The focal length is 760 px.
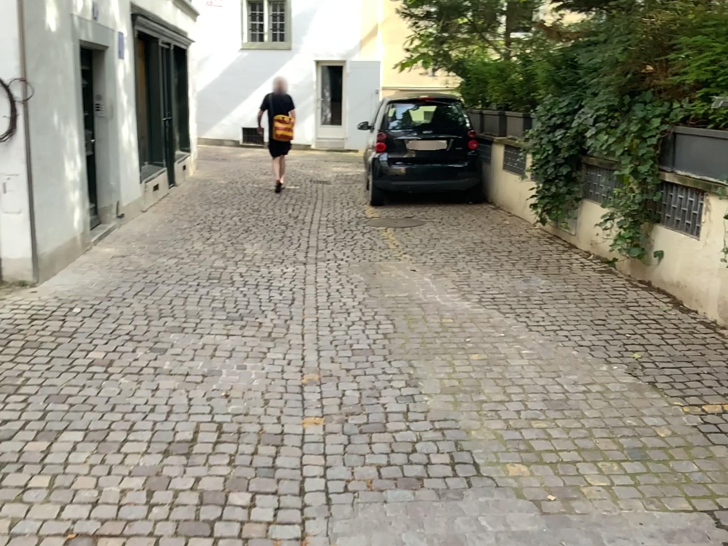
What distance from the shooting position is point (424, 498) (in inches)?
114

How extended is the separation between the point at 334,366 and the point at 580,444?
4.73ft

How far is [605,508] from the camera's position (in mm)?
2838

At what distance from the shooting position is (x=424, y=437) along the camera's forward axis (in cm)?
339

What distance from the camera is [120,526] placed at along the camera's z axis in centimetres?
261

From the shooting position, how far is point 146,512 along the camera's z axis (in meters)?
2.71

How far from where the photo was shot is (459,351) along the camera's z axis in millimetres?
4508

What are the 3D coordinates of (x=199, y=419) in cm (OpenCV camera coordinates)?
(-76, 67, 350)

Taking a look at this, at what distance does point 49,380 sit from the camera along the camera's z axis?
385 centimetres

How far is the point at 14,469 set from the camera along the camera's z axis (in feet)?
9.70

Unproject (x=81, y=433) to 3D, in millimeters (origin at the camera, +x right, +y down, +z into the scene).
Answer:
(-1226, 699, 3288)

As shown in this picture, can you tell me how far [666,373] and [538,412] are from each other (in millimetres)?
966

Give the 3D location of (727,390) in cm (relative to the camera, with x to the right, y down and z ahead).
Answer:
(183, 60, 396)

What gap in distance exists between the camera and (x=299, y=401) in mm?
3750

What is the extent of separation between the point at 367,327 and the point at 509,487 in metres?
2.13
